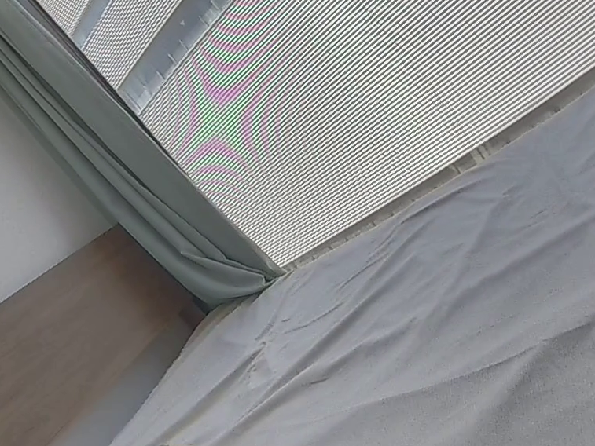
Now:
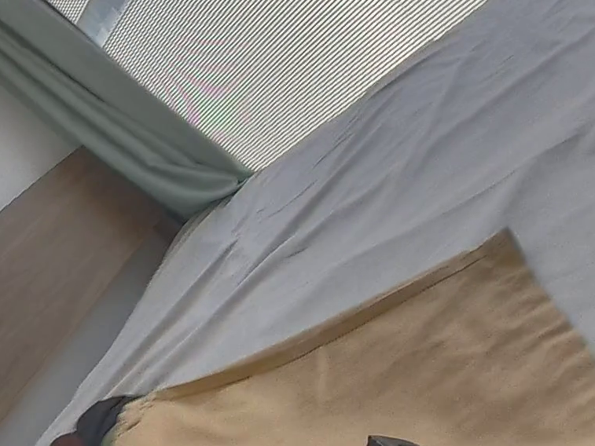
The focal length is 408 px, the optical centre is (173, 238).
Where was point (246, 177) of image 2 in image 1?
[274, 276]
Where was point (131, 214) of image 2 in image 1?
[158, 298]
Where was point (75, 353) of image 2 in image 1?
[87, 429]
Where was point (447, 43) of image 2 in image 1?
[482, 175]
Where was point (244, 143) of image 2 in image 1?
[273, 236]
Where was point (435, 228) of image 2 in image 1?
[450, 391]
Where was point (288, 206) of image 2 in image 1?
[314, 322]
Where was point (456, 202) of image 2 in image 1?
[472, 367]
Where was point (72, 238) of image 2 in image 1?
[98, 314]
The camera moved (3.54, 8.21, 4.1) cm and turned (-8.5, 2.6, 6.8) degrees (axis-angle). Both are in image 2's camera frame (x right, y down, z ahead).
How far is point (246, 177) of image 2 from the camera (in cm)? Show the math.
In image 1: (274, 276)
Lens distortion: small
Without the rotation = (274, 276) rotated by (8.5, -2.6, -6.8) degrees = (255, 204)
Parallax in y = 204 − 177 = 27 px
Pixels from centre = 204 − 238 = -34 px
Depth = (focal length × move down − pixels from centre × move ahead) ÷ parallax = (408 × 8.21 − (-34) × 4.1) ÷ 27 = (3349.68 − (-139.4)) ÷ 27 = 3489.08 ÷ 27 = 129.2 cm
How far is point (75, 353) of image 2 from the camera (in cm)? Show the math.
In image 1: (87, 429)
Lens distortion: too large to triangulate
Depth by eye ≈ 109.8 cm
